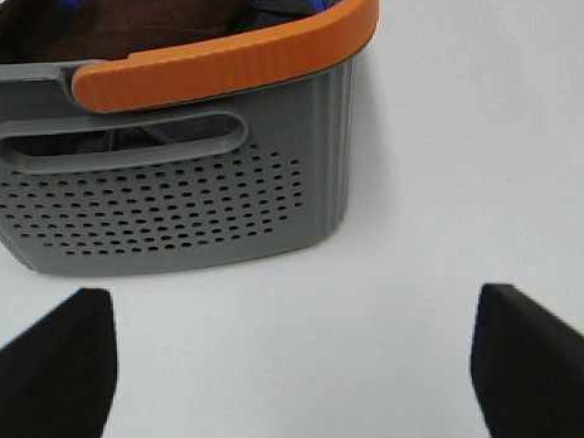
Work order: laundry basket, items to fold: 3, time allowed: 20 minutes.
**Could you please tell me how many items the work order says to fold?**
The work order says to fold 3 items.

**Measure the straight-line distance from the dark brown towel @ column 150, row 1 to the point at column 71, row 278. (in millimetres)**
191

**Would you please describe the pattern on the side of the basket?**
The side of the basket has rows of small holes.

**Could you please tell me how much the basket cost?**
I'm sorry, but the photo can't show what the basket cost.

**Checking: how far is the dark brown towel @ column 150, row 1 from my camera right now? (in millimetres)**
395

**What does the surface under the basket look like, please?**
It is a plain, smooth-looking white or pale grey surface.

